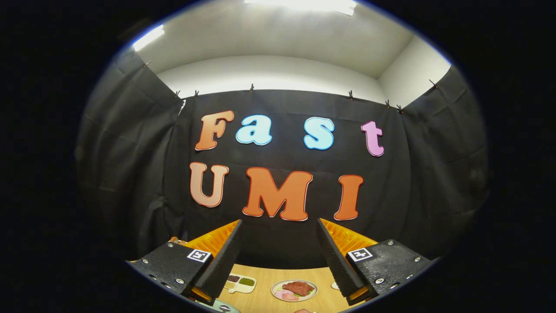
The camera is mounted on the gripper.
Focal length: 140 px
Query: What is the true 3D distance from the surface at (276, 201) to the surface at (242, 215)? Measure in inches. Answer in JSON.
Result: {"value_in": 9.0}
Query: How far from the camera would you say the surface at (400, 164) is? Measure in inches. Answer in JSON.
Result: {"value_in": 28.1}
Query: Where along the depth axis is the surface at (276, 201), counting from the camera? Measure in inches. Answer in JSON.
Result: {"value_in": 29.3}
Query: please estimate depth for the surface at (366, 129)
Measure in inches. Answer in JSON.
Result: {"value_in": 30.8}
